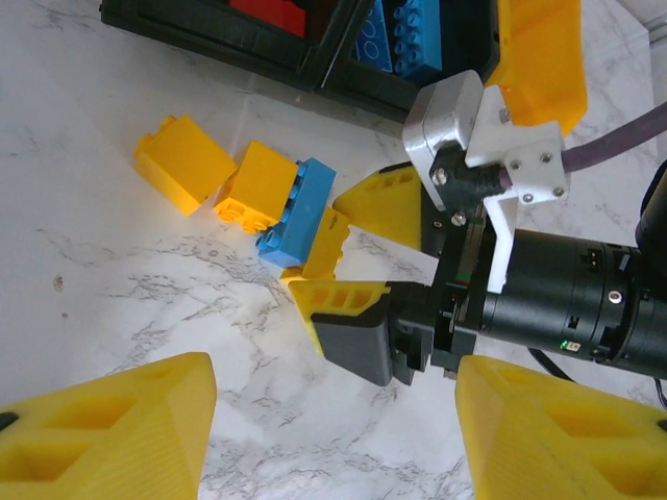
Suppose the yellow brick located at x=181, y=161 gets carried past the long blue lego located at x=286, y=244 to its far side. Would it go right or left across the image? Answer in JSON.

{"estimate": "right"}

If a bug swapped left and right in a detector, which object would it wrongly call the right one, the yellow brick located at x=181, y=161 or the long blue lego located at x=286, y=244? Answer in JSON.

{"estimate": "the yellow brick"}

If a level laser beam moves downward across the image from its top, which of the yellow brick located at x=181, y=161 or the blue brick located at x=418, y=49 does it cross first? Answer in JSON.

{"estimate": "the blue brick"}

